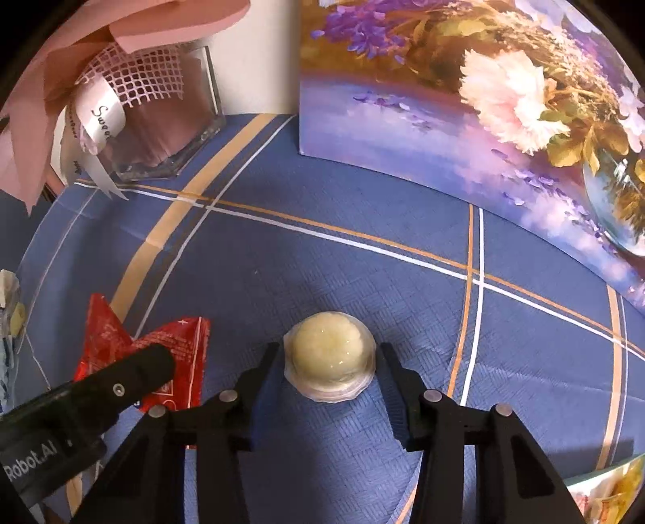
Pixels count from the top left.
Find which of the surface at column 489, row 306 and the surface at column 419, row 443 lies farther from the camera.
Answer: That would be the surface at column 489, row 306.
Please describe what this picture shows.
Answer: A black robotic gripper is positioned around a small, round, pale yellow item on a blue cloth with orange and white stripes, with a red wrapper, a floral picture and a clear container with a pink ribbon nearby.
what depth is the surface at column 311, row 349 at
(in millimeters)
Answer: Its depth is about 102 mm.
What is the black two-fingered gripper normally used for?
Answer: Grasping and moving objects
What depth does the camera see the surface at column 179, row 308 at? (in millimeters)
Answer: 135 mm.
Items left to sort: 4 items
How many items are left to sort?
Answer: There are 4 items left to sort.
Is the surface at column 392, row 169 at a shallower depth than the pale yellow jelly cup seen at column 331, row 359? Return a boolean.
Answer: false
